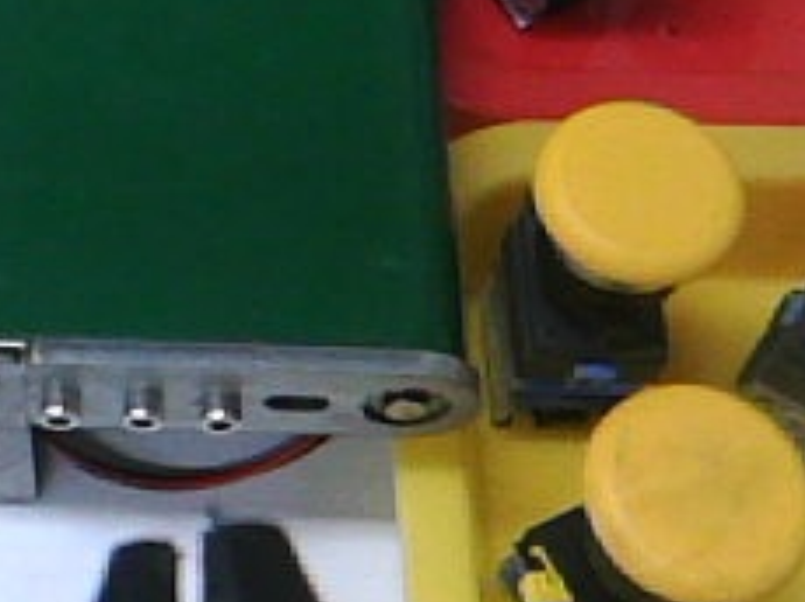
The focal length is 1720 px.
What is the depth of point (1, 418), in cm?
31.7
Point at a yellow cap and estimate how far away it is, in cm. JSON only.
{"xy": [635, 187], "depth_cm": 31.1}
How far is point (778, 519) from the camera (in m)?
0.281
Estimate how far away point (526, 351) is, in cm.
34.4
